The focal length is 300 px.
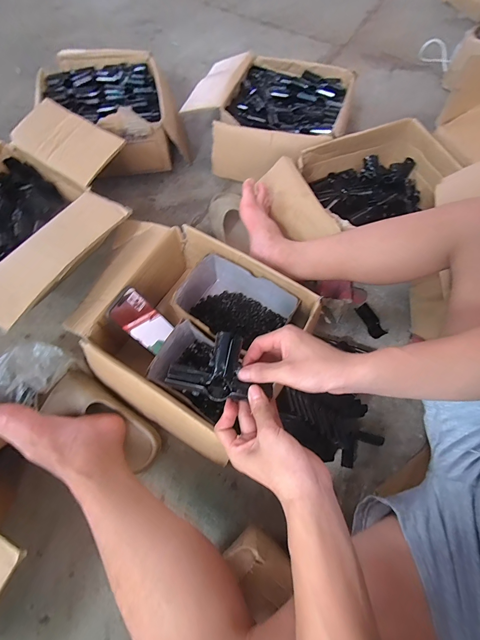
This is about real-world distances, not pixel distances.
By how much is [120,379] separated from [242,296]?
0.31 metres

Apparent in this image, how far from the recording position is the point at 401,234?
0.48 meters

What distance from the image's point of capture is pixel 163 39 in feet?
3.83

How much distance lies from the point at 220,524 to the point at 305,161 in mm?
792

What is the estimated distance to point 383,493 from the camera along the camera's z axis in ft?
1.73

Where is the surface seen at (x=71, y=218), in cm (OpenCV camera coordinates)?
(-33.1, -19.9, 58.3)

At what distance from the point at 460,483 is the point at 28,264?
0.76 metres

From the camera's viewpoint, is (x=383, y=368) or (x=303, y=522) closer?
(x=303, y=522)

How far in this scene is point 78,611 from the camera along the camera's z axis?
1.491 ft

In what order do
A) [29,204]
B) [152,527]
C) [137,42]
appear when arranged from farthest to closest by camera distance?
1. [137,42]
2. [29,204]
3. [152,527]

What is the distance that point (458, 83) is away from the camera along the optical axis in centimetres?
100.3

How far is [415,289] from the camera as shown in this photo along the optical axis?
2.087 ft

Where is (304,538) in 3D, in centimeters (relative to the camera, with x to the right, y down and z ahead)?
(5.9, 20.1, 27.4)

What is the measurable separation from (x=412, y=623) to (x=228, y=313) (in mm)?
514

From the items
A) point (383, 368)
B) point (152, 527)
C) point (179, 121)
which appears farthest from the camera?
point (179, 121)

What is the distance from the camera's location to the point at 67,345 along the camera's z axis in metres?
0.64

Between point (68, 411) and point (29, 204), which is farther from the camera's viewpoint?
point (29, 204)

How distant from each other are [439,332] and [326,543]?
511 millimetres

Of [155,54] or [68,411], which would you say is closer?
[68,411]

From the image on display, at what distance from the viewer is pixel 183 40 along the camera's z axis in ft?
3.90

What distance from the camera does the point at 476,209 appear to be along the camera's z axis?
444 millimetres

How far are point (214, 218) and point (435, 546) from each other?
704mm

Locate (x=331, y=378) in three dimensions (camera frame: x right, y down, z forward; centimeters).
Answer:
(10.0, 6.4, 32.4)
